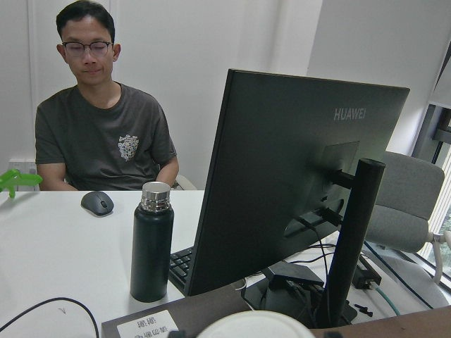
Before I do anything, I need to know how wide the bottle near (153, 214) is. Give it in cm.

6.7 cm

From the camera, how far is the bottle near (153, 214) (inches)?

22.1 in

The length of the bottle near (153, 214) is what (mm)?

230 mm

